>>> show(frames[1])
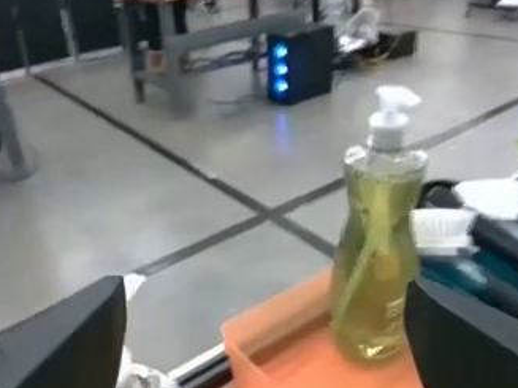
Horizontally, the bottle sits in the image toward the right.
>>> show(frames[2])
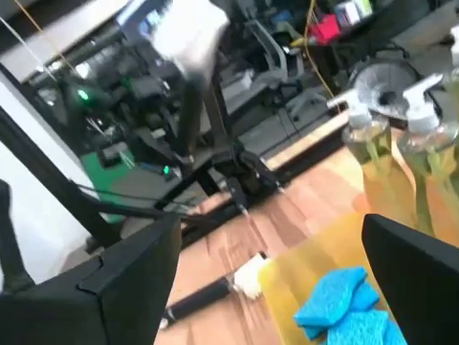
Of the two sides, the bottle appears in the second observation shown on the right.
